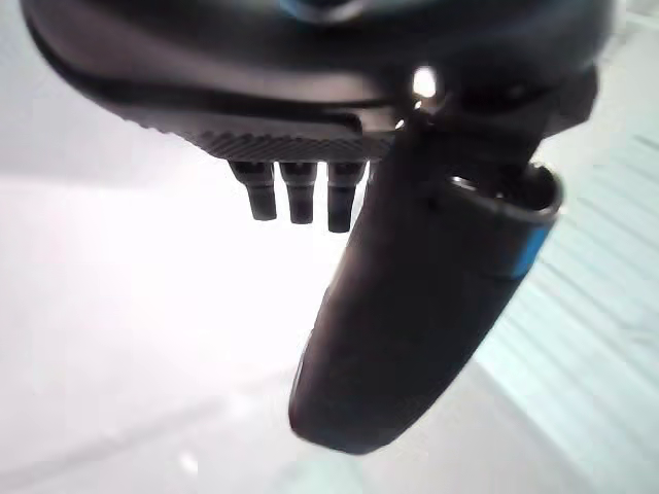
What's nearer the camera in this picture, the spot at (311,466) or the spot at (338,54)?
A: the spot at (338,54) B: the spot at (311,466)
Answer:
A
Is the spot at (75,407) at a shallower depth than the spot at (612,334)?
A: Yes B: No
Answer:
A
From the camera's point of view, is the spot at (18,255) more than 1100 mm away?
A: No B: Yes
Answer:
A
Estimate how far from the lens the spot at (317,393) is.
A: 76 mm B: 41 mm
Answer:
A
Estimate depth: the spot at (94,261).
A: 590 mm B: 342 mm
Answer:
A
